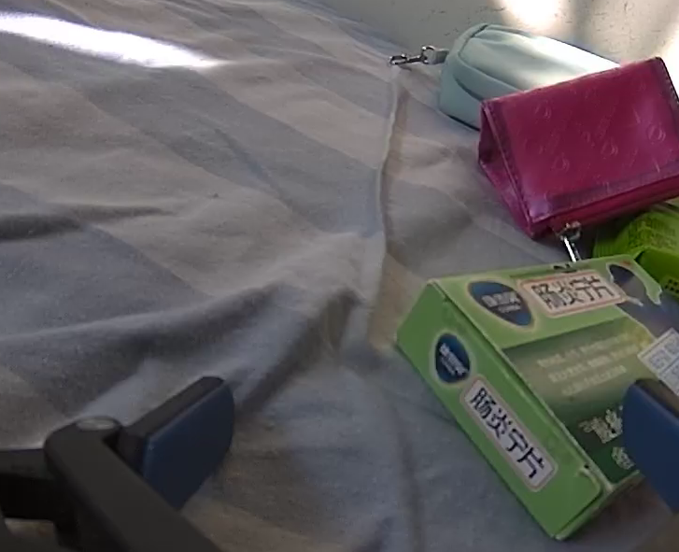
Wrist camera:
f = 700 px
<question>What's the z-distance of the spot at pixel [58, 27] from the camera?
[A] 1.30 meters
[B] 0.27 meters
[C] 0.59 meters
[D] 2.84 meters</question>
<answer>B</answer>
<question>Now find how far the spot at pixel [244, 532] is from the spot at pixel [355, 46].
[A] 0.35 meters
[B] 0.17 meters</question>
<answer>A</answer>
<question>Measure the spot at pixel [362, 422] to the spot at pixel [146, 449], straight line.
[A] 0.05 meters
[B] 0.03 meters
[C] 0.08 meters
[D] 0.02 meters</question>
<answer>C</answer>
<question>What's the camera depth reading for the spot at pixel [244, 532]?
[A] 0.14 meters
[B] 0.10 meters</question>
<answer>A</answer>
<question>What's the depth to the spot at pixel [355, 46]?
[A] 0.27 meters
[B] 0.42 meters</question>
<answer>B</answer>
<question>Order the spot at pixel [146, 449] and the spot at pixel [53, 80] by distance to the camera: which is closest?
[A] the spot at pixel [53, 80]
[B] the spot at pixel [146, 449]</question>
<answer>B</answer>
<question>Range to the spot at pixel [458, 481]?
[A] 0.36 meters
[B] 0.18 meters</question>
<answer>B</answer>
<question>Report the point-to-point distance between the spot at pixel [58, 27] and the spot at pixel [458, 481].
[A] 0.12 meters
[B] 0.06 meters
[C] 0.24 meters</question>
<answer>C</answer>
